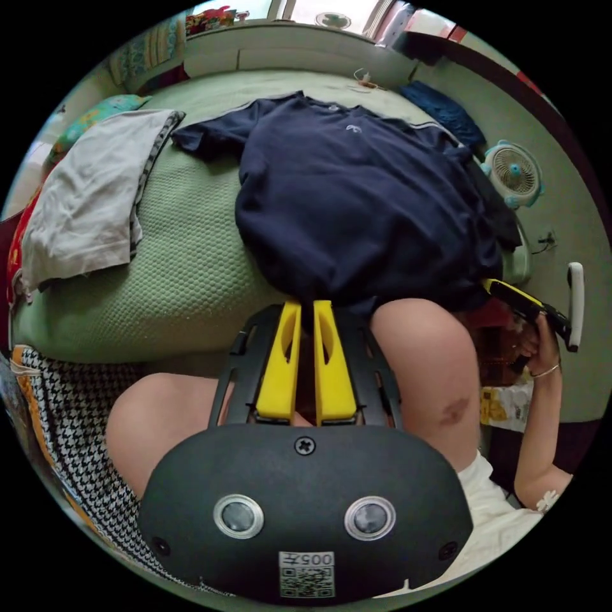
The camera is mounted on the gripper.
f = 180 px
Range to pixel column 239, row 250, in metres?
0.197 metres.
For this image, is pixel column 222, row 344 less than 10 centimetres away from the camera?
Nope.
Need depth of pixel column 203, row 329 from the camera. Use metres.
0.204 metres.
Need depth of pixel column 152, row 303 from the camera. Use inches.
6.8 inches.
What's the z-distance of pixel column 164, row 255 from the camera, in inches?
7.1 inches.
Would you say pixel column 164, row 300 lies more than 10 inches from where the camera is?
Nope.
